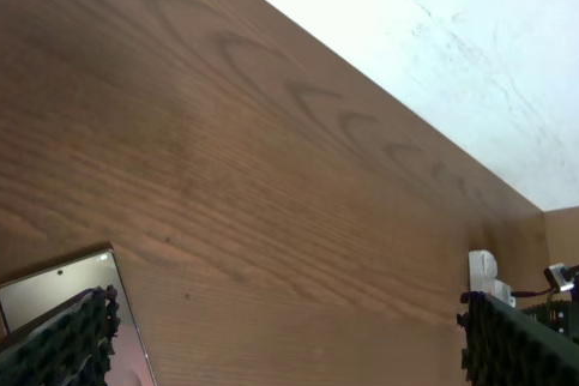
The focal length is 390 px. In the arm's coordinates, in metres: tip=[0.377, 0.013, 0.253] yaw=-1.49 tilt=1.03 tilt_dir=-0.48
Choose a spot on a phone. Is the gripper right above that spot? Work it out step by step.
Phone: at (34, 294)
Where the gripper would land: (54, 314)
Offset right in the picture ≈ -0.016 m
Offset up in the picture ≈ 0.013 m
Picture right, in the arm's axes = (cos(yaw), sin(yaw)) = (cos(-1.49), sin(-1.49)) = (0.081, -0.997)
Picture up, in the arm's axes = (-sin(yaw), cos(yaw)) = (0.997, 0.081)
Move = offset right × picture right + offset up × picture up = -0.016 × (0.081, -0.997) + 0.013 × (0.997, 0.081) = (0.012, 0.017) m
Goal = tip + move = (0.377, 0.013) + (0.012, 0.017) = (0.389, 0.030) m
Distance to move = √(0.012² + 0.017²) = 0.021 m
Lined up (within 0.02 m)? 0.021 ≥ 0.02, so no
